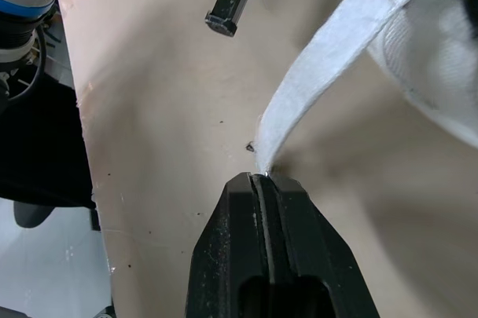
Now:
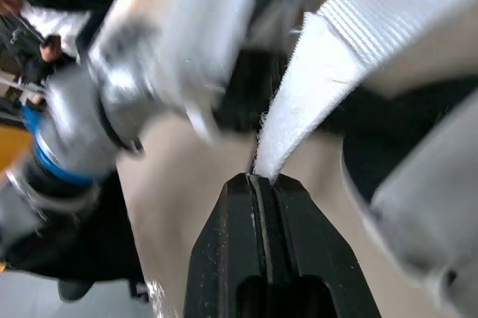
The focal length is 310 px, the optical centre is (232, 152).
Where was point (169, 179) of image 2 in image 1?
[128, 55]
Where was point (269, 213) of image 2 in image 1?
on the gripper
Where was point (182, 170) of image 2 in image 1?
[144, 44]
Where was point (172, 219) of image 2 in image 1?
[128, 99]
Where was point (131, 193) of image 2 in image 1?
[84, 78]
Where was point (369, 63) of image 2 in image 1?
moved
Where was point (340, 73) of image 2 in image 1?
moved
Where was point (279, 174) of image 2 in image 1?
on the gripper
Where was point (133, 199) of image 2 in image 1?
[85, 84]
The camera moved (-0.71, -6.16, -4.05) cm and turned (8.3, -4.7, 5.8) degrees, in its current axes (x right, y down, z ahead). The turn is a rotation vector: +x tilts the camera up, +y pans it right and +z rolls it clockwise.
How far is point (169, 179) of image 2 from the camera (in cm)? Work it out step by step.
In image 1: (128, 55)
Lens distortion: small
Corrected for the turn = (128, 55) rotated by (-8.3, 4.7, -5.8) degrees = (152, 113)
Parallax in y = 113 - 179 = -66 px
Pixels from centre = 113 - 152 = -39 px
Depth = (focal length * move down - pixels from centre * move ahead) / parallax = (310 * (-6.16) - (-39) * (-4.05)) / (-66) = (-1909.6 - 157.95) / (-66) = -2067.55 / (-66) = 31.3 cm
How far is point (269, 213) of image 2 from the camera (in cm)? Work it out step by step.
In image 1: it moves with the camera, so can't triangulate
Depth ~ 7.0 cm
